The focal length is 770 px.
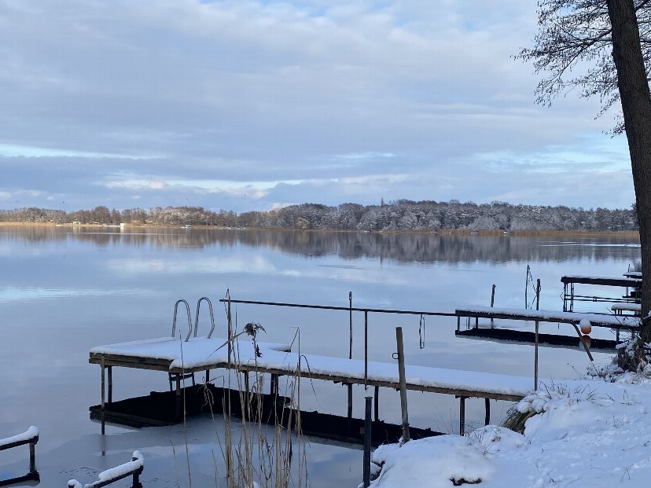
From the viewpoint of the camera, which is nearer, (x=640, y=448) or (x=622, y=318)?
(x=640, y=448)

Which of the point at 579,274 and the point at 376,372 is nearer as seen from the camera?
the point at 376,372

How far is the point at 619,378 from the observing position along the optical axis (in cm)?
762

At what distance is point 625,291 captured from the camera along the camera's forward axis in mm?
34869

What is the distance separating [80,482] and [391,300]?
20555mm

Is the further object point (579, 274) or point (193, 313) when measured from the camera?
point (579, 274)

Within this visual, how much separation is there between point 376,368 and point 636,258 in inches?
2091

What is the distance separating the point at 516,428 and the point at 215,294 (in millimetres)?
26677

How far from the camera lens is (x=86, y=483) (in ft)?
30.8

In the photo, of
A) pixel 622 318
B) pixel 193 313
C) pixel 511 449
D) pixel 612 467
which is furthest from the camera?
pixel 193 313

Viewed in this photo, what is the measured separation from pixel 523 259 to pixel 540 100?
50.0 metres

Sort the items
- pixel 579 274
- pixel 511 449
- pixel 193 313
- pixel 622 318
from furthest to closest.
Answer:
pixel 579 274 > pixel 193 313 > pixel 622 318 > pixel 511 449

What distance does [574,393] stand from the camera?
6.84m

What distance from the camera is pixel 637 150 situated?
27.5ft

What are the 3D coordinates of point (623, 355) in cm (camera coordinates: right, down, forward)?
(329, 123, 818)

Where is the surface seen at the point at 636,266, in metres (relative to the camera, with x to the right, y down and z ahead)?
(18.14, 1.32, 43.47)

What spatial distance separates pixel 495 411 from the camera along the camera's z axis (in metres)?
14.5

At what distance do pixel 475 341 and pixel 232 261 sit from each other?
122 ft

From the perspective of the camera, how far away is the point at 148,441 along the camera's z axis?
12.7m

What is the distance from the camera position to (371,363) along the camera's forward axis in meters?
13.7

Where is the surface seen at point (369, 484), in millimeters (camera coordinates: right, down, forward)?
(376, 2033, 6340)

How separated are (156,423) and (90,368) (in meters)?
4.30

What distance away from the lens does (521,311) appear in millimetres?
21786
